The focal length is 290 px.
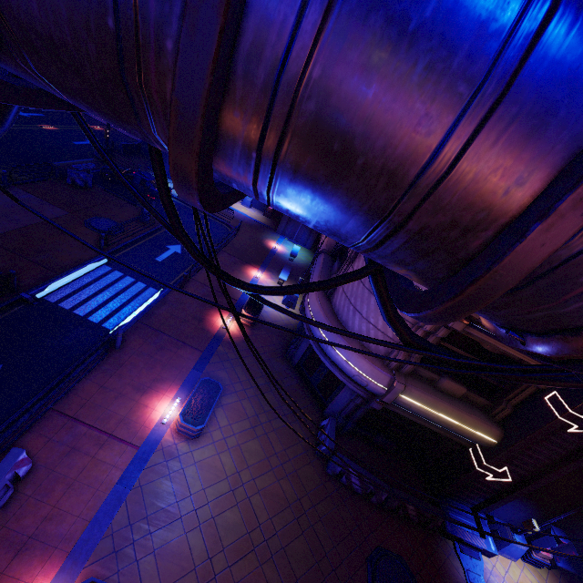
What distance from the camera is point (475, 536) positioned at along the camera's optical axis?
40.2ft

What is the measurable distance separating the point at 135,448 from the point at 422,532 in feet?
38.5

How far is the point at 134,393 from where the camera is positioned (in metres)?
11.3

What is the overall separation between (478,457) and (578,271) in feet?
47.0

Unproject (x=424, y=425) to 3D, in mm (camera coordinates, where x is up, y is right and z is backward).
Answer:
(-5679, 5640, -12320)

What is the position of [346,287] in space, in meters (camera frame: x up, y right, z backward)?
(0.18, 2.42, -12.81)

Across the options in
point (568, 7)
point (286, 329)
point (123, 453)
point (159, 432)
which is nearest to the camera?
point (568, 7)

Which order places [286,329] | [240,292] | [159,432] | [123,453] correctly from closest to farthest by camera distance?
[286,329], [123,453], [159,432], [240,292]

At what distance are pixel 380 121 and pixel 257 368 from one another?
14.7 metres

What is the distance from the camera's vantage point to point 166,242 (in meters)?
20.6

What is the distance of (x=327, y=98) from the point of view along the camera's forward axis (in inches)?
46.7

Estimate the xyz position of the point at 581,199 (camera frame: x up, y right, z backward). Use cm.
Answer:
(33, 106, -107)

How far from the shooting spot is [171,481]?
960 centimetres

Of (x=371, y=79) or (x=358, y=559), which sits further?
(x=358, y=559)

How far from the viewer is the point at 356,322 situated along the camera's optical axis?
12086 millimetres

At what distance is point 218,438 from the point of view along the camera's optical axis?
37.2 feet

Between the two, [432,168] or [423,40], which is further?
[432,168]

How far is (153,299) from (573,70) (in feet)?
55.4

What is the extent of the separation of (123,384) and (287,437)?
23.1ft

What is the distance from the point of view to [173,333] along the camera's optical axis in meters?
14.4

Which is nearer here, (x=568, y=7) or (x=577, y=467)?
(x=568, y=7)

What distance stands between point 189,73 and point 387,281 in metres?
1.86

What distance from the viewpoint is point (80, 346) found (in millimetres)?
12047
